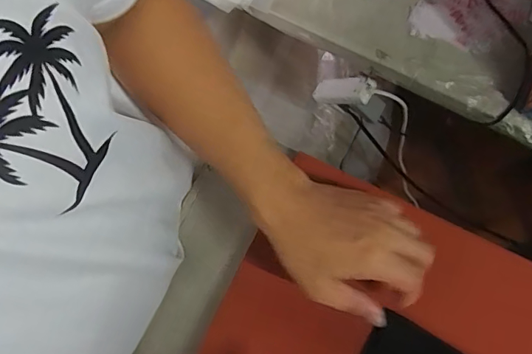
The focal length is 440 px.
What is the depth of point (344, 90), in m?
0.700
